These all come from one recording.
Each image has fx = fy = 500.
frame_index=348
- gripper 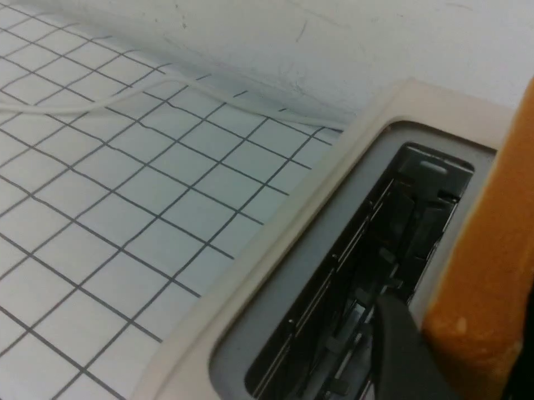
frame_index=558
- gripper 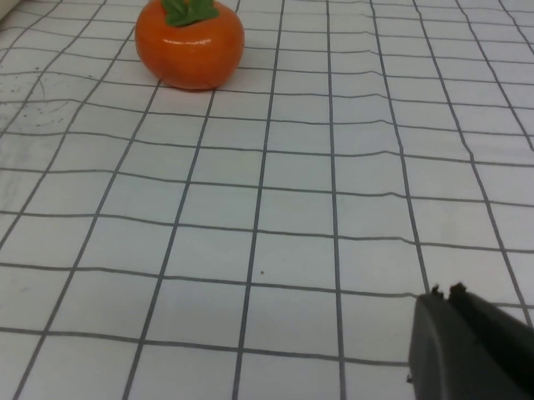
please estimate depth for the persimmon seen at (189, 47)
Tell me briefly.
0.375 metres or so.
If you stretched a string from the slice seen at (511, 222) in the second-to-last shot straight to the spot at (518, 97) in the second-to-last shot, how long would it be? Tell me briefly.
0.308 metres or so.
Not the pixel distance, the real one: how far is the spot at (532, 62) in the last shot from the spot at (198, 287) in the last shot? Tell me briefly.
About 0.374 metres.
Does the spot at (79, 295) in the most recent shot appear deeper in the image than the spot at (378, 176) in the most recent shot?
No.
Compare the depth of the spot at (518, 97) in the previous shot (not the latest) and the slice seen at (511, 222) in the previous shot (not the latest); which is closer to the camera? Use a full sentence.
The closer one is the slice seen at (511, 222) in the previous shot (not the latest).
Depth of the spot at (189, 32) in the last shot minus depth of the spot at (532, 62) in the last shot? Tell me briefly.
-0.084 metres, approximately.
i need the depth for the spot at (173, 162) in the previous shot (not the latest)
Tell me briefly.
0.446 metres.
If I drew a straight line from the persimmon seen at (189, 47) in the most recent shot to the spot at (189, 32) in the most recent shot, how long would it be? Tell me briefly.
It's about 0.012 metres.
